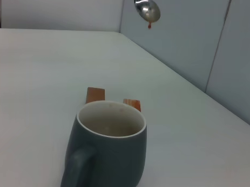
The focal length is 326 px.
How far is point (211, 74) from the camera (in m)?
0.691
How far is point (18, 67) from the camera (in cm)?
64.9
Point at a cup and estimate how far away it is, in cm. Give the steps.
Pixel: (108, 160)
Edges: (68, 145), (144, 157)
Size in pixels = √((144 − 68)² + (157 − 145)²) = 77 px
Actual size ≈ 8.7 cm
Distance = focal length × actual size / size in pixels = 326 × 8.7 / 77 = 36.8 cm
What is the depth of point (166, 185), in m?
0.412
